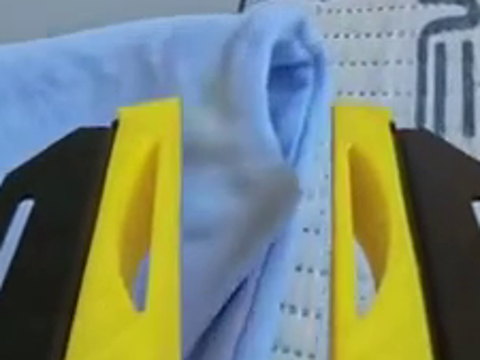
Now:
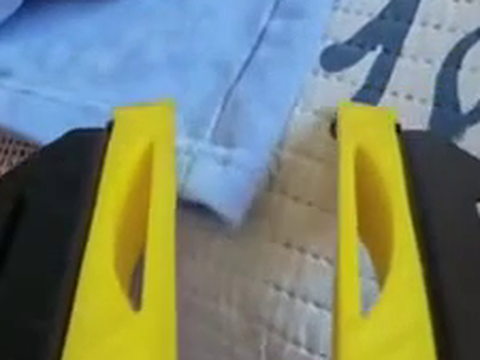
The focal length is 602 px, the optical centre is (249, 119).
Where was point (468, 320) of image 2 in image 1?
on the gripper
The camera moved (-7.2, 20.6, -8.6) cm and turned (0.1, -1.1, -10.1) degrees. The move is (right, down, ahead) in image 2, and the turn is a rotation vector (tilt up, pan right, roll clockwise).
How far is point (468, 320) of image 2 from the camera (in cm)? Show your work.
In image 1: it moves with the camera, so can't triangulate
Depth ≈ 7.4 cm
